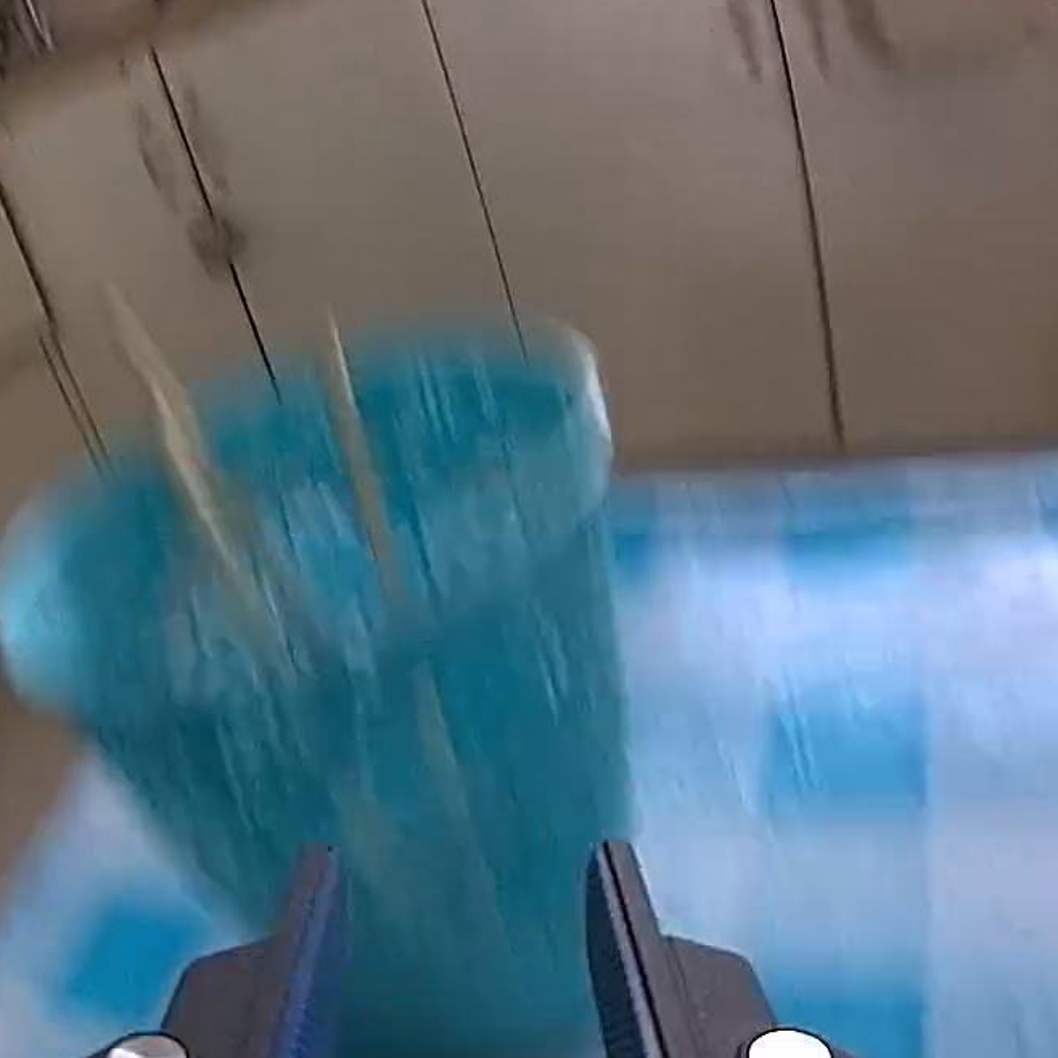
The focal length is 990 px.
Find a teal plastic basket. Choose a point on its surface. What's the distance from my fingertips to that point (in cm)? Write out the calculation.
Where the fingertips would meet: pixel (477, 905), depth: about 12.9 cm
Teal plastic basket: pixel (430, 721), depth: about 17.0 cm
Forward = object depth - fingertip depth = 17.0 - 12.9 = 4.1 cm
Right of the fingertips: about -0.8 cm
Down from the fingertips: about -2.1 cm
Total distance = sqrt(forward^2 + right^2 + down^2) = sqrt(4.1^2 + (-0.8)^2 + (-2.1)^2) = 4.7 cm
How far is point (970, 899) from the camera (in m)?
0.25
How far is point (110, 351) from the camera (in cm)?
137.4
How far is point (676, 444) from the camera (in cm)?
119.5
